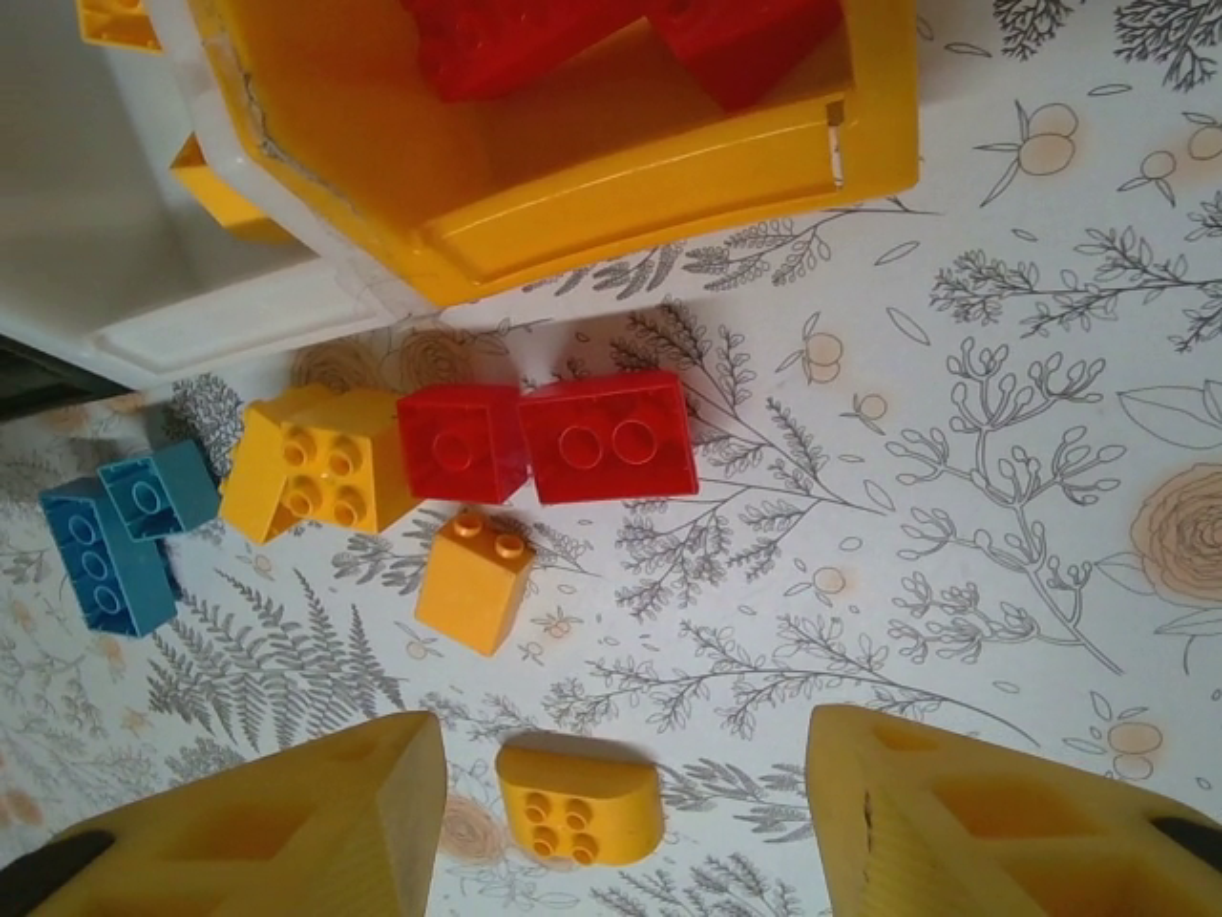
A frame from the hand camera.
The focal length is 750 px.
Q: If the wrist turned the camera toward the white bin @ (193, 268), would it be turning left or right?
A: left
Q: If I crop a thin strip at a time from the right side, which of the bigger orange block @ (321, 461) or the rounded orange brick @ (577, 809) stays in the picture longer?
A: the bigger orange block
